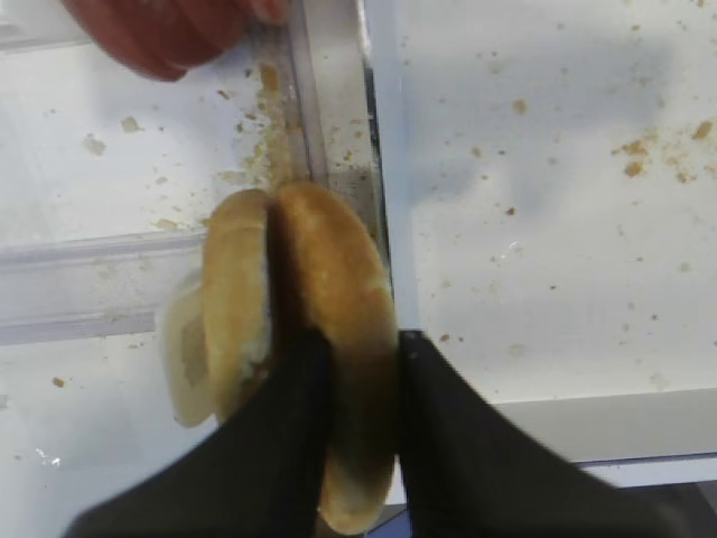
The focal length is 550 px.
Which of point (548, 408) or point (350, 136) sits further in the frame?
point (548, 408)

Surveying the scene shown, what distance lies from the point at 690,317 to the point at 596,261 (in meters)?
0.043

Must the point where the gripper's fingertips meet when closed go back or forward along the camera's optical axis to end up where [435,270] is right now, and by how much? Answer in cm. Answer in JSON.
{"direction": "forward", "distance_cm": 7.4}

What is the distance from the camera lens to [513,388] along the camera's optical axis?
213mm

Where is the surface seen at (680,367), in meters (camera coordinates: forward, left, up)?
(0.208, -0.120, -0.046)

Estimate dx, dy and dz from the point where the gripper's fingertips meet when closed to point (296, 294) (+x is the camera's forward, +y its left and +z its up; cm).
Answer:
(0.1, 1.5, 1.7)

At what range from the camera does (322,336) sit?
0.112 meters

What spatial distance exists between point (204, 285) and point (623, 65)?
0.139m

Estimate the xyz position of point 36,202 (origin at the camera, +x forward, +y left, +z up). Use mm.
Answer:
(192, 112, 14)

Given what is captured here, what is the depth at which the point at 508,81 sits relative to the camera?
0.171 m

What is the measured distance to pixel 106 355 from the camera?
0.704 ft

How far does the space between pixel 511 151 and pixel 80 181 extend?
0.145 metres

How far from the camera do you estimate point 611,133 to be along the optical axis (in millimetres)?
176

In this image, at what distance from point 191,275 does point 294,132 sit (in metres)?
0.066

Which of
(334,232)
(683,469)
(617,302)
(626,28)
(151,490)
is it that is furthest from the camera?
(683,469)

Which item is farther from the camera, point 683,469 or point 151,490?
point 683,469

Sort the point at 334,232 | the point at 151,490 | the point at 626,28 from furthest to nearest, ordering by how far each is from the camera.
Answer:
the point at 626,28, the point at 334,232, the point at 151,490

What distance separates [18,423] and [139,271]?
92mm

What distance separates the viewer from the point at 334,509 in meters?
0.117

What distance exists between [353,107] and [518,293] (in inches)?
3.47

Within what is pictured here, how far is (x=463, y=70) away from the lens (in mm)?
170

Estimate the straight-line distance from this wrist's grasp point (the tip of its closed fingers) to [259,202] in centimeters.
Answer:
4.8

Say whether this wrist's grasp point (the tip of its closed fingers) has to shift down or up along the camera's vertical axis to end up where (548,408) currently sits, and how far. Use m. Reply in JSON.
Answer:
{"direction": "down", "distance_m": 0.036}

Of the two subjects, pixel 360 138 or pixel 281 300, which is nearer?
pixel 281 300

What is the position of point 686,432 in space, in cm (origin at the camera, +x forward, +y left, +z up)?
(20.0, -11.8, -6.8)

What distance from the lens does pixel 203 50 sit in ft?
0.449

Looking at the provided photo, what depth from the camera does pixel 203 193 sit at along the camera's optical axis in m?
0.190
